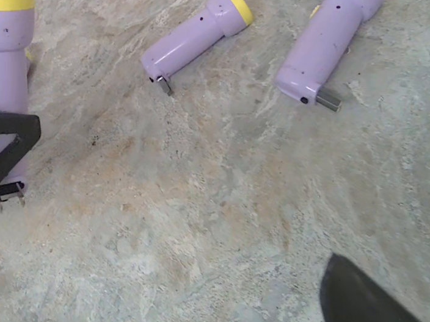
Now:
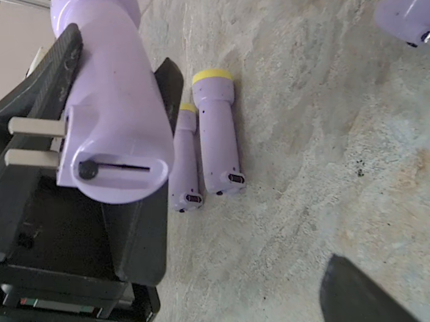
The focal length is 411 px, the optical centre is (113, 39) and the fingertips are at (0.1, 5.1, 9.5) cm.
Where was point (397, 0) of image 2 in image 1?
[155, 53]
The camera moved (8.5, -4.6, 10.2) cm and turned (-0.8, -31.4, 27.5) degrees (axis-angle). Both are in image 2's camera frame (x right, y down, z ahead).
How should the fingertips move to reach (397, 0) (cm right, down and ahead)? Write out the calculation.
In image 1: (155, 53)
Lens distortion: small, but non-square pixels can throw off triangulation
Depth by eye ~ 25.1 cm
Right of the camera ~ 17.5 cm
Down from the camera ~ -2.2 cm
Offset = (right, down, depth) - fingertips = (17.5, -2.2, 25.1) - (0.1, 5.1, 9.5) = (17.4, -7.3, 15.6) cm
Would the fingertips close on that exact spot? no
